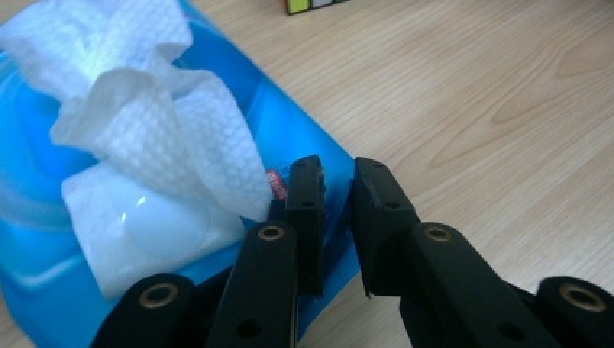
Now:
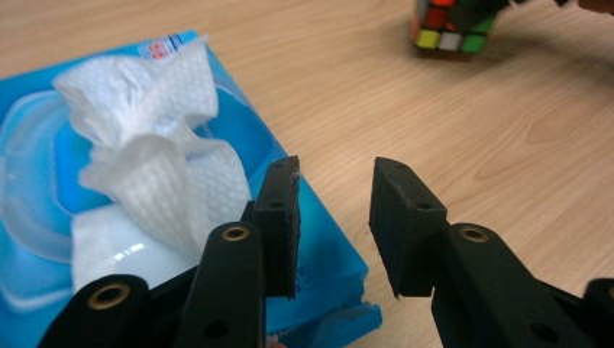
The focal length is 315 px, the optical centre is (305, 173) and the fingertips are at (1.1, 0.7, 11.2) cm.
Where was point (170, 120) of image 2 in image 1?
[140, 61]
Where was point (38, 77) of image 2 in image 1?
out of view
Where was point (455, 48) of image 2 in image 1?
out of view
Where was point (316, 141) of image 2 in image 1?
[312, 89]
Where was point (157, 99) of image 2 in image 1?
[118, 38]
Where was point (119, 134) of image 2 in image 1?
[87, 85]
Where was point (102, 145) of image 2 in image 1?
[69, 98]
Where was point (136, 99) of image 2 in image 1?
[95, 43]
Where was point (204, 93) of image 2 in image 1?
[172, 22]
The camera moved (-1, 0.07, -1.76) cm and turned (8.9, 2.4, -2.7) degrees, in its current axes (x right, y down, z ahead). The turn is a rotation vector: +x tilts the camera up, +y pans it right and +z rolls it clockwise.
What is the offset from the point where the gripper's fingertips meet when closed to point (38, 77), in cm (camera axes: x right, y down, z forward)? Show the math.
In image 1: out of view, so can't triangulate
Depth by eye ≈ 16.5 cm
Right of the camera ≈ -14.2 cm
Down from the camera ≈ -5.1 cm
From the fingertips = (right, down, depth) - fingertips = (-14.2, -5.1, 16.5) - (1.1, 0.7, 11.2) = (-15.3, -5.8, 5.3) cm
Would the fingertips close on that exact spot? no
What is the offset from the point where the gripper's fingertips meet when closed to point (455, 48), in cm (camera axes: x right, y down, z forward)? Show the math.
In image 1: out of view, so can't triangulate
Depth by eye ≈ 26.0 cm
Right of the camera = (x - centre x) * depth / focal length = (455 - 305) * 26.0 / 315 = 12.4 cm
Down from the camera = (y - centre y) * depth / focal length = (48 - 173) * 26.0 / 315 = -10.3 cm
From the fingertips = (right, down, depth) - fingertips = (12.4, -10.3, 26.0) - (1.1, 0.7, 11.2) = (11.3, -11.0, 14.8) cm
Would the fingertips close on that exact spot? no
